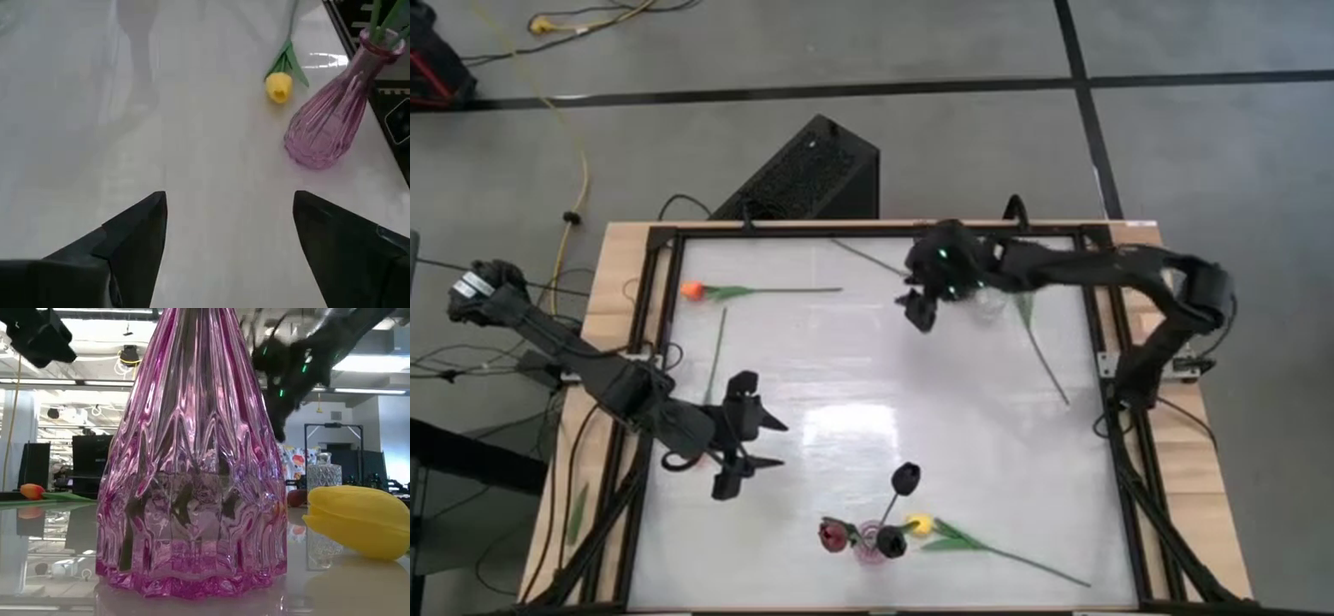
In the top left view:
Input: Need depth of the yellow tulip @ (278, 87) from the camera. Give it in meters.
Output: 0.342 m
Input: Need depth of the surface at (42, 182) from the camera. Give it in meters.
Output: 0.286 m
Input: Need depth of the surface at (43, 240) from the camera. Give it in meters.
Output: 0.256 m
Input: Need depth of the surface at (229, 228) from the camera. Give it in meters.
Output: 0.279 m
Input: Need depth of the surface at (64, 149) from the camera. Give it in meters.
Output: 0.310 m
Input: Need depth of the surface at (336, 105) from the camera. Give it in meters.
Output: 0.264 m
